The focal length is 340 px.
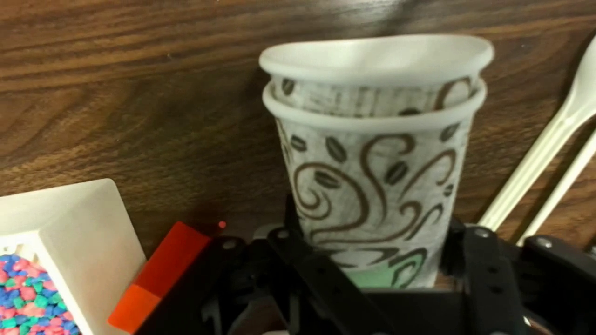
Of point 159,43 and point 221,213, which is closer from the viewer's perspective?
point 159,43

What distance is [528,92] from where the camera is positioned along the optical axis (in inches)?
6.89

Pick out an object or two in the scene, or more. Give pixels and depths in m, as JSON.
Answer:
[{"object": "outer cup", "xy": [377, 181], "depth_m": 0.106}, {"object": "inner cup", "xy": [375, 77], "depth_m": 0.092}, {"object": "pale box", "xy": [95, 260], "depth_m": 0.174}]

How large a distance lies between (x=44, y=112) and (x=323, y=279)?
0.183 meters

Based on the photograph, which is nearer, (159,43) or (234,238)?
(234,238)

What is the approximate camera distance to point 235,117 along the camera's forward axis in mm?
183

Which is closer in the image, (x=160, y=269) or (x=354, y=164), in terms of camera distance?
(x=354, y=164)

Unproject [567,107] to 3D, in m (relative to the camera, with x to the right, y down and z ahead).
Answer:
(0.137, -0.032, 0.175)

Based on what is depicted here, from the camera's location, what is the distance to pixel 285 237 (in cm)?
12.2

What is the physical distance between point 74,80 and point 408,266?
18.6 cm

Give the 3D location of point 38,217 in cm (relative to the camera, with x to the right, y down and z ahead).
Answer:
(-12.1, 2.2, 15.8)

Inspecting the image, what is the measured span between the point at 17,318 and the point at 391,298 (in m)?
0.257

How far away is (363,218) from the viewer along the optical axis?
11.6cm

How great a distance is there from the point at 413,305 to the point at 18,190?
0.227m

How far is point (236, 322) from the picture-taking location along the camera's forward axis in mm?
113

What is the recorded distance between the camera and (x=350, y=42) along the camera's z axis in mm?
162

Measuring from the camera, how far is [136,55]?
17.3 centimetres

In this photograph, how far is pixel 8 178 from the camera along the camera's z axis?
20.0cm
